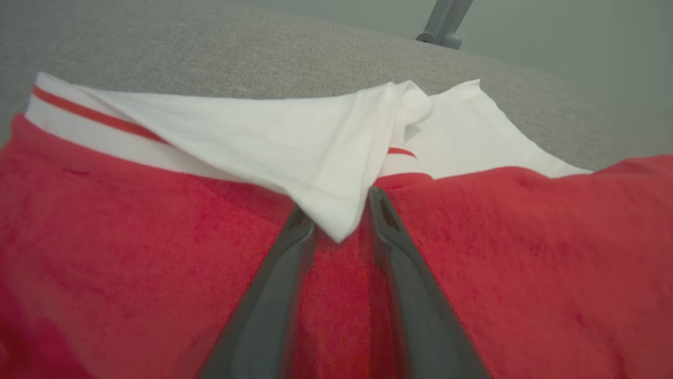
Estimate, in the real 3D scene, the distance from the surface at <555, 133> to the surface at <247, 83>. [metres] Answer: 0.223
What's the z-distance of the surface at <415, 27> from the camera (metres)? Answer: 0.511
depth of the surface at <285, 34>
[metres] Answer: 0.201
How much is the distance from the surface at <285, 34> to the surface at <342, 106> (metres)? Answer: 0.105
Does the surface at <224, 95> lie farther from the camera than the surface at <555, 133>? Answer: Nope
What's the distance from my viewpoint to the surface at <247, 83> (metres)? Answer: 0.157
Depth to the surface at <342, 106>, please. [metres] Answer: 0.142
